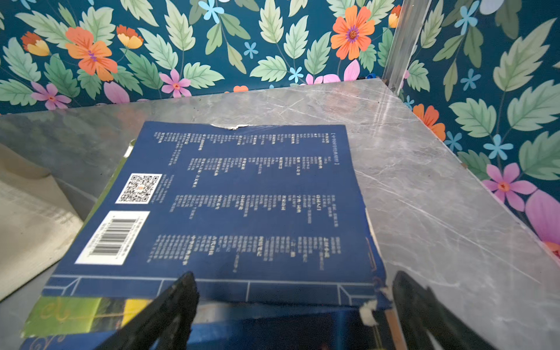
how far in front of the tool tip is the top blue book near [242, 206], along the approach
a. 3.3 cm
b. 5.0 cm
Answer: b.
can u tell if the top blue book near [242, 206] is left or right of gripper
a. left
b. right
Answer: a.
